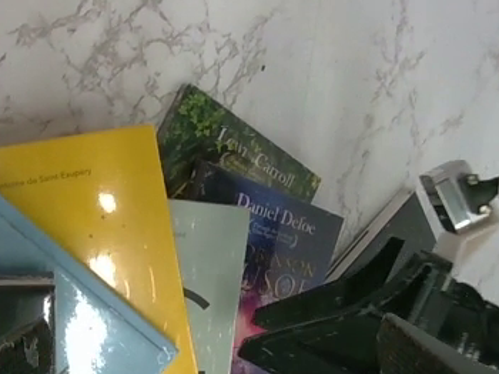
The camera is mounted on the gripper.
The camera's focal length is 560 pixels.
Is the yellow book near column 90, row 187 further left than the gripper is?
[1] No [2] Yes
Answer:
[2]
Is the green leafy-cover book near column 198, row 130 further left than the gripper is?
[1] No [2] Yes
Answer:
[2]
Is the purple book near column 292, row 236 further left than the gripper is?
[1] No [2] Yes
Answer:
[1]
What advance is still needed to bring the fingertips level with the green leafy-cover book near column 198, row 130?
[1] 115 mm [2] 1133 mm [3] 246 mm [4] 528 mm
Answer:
[3]
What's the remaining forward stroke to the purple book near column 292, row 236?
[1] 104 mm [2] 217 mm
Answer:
[2]
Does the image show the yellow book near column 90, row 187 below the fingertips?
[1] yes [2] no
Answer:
[2]
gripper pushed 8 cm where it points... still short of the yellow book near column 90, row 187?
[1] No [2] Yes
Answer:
[2]
